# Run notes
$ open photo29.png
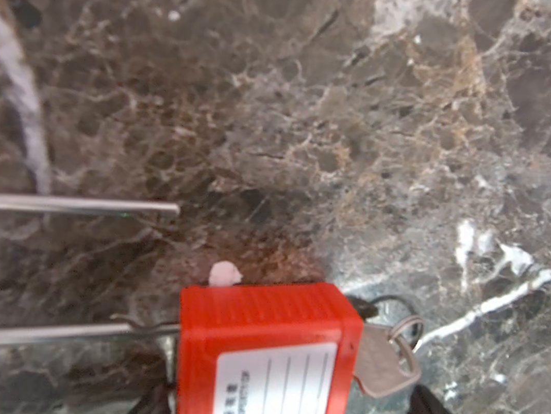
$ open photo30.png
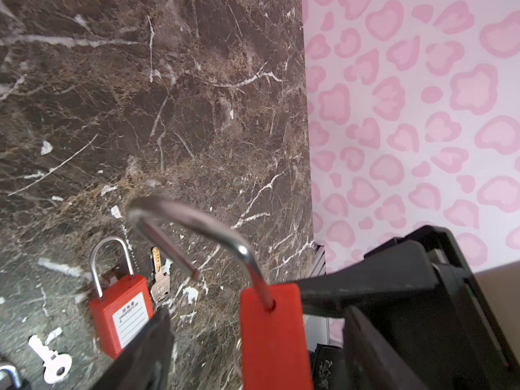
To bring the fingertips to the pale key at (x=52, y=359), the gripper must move 13.7 cm left, 10.7 cm down and 5.3 cm forward.
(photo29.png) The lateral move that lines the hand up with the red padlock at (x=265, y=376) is 0.4 cm left.
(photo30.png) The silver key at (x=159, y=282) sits 20.3 cm from the gripper's fingertips.
